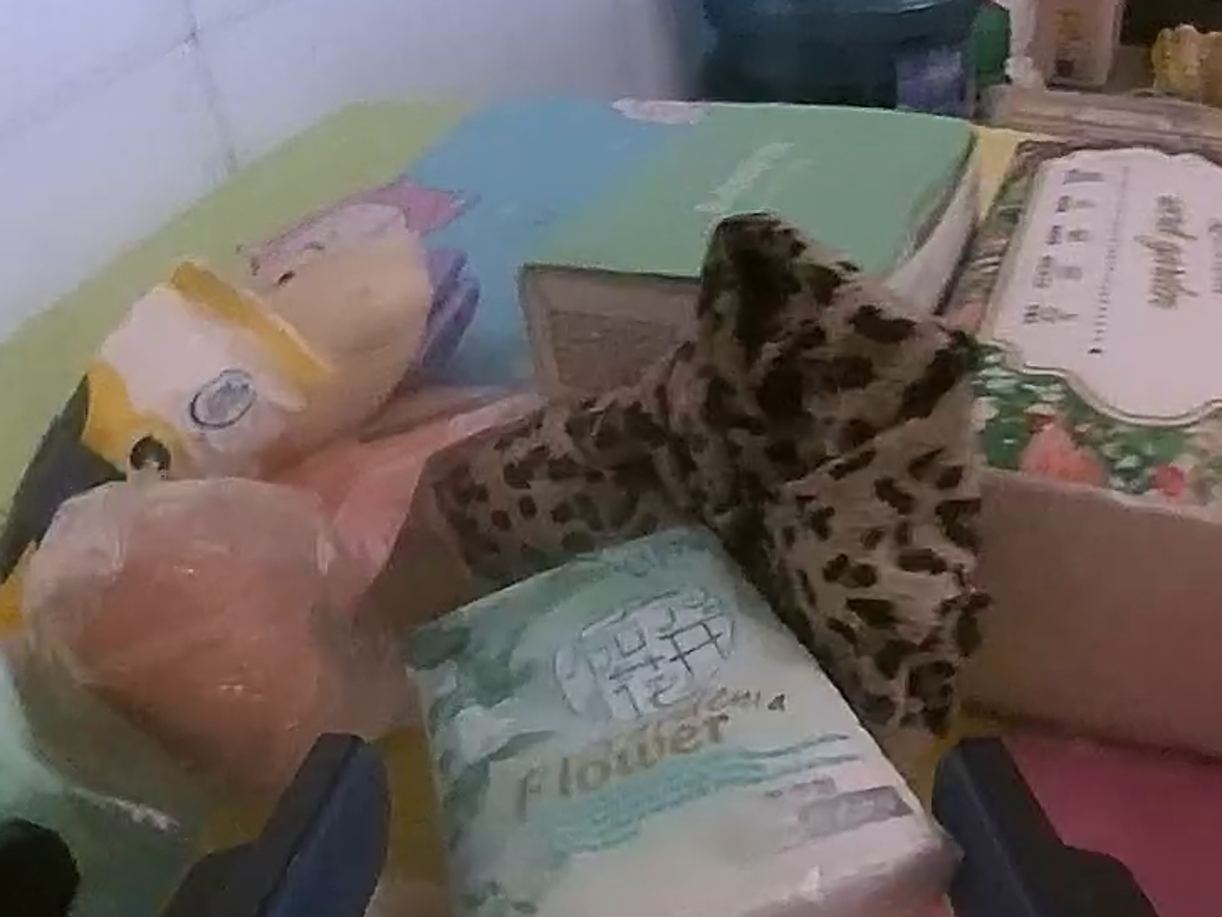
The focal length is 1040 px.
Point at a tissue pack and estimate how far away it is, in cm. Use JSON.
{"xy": [685, 845], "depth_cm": 10.3}
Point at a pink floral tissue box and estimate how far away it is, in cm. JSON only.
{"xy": [1189, 550], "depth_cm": 13.3}
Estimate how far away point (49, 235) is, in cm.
37.3
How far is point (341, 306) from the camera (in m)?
0.198
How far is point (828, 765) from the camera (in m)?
0.110
